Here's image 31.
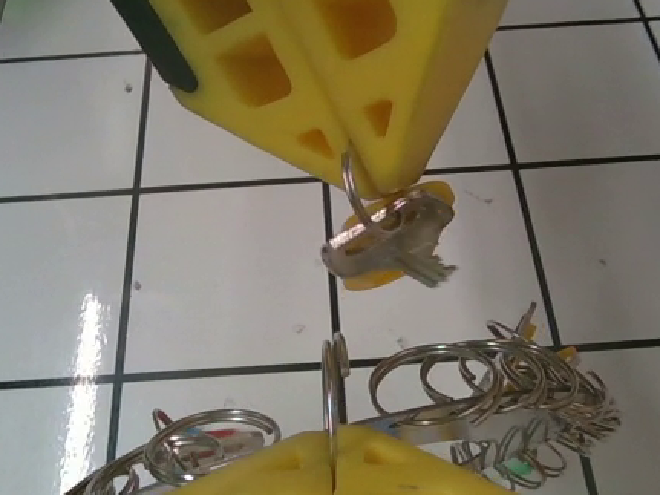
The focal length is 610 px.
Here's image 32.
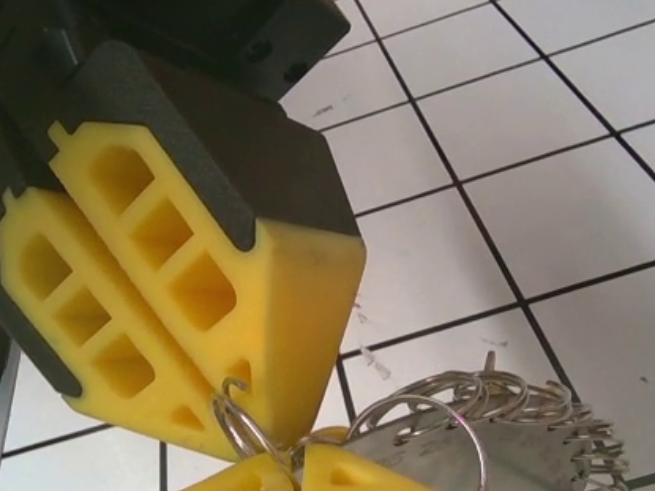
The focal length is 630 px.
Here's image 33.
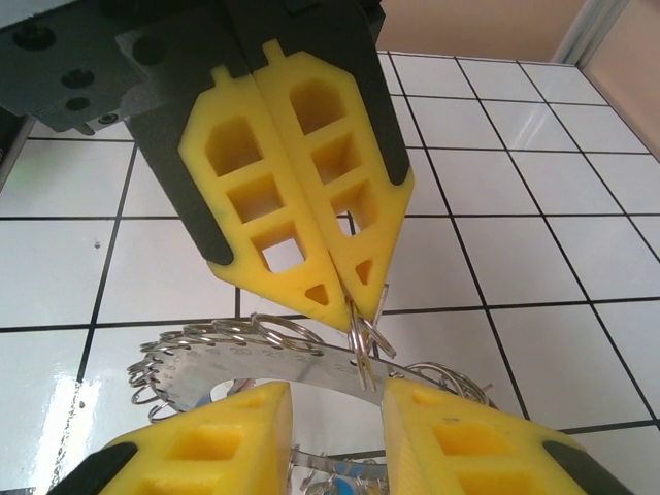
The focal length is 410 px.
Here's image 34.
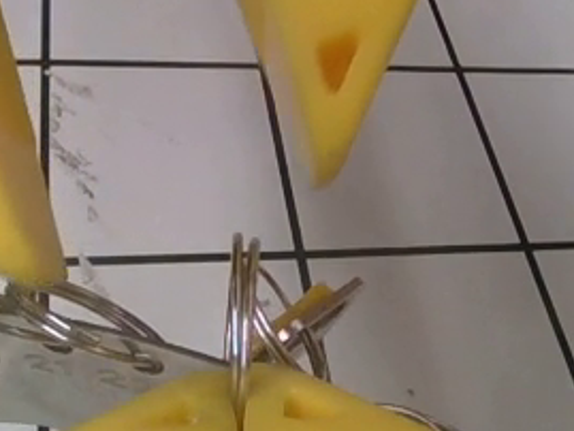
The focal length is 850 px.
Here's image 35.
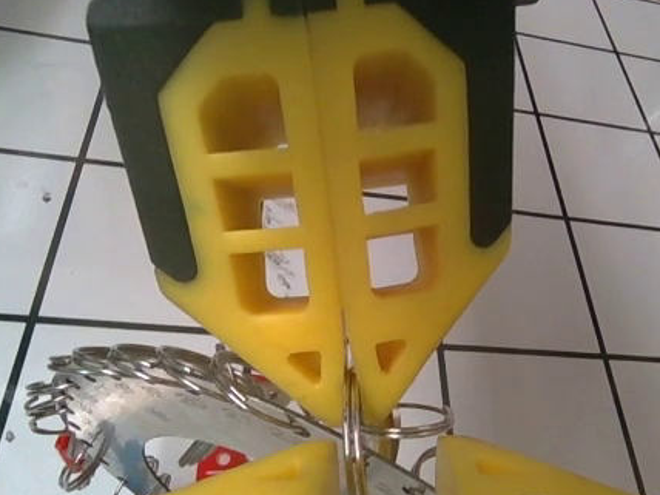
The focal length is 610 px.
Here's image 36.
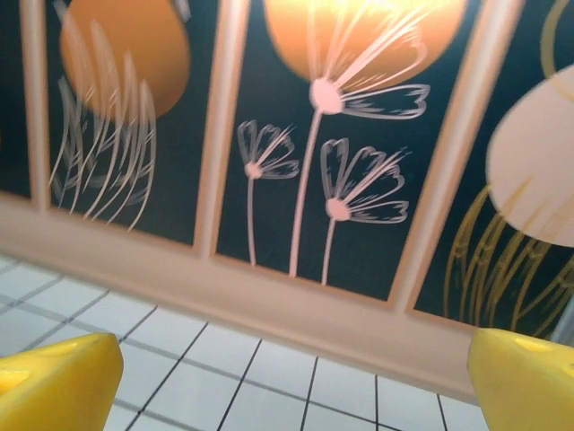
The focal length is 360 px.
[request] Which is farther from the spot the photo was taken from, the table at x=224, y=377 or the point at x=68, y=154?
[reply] The point at x=68, y=154.
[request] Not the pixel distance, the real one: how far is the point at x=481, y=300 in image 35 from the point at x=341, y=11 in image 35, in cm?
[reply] Roughly 28.8 cm.
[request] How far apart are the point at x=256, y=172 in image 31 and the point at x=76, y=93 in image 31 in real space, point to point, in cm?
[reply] I get 12.3 cm.
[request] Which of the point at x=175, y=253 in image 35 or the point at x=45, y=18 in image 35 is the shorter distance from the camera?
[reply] It looks like the point at x=175, y=253 in image 35 is nearer.
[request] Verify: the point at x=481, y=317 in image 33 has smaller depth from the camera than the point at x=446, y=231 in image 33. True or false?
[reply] True
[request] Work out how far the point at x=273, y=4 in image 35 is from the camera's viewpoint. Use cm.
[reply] 7.5 cm or so.
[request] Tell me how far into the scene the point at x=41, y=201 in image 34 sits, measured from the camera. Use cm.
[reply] 10.5 cm from the camera.
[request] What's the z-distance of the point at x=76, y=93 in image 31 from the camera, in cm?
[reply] The camera is 34.8 cm from the point at x=76, y=93 in image 31.
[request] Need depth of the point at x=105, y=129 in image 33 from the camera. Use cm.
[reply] Close to 40.2 cm.
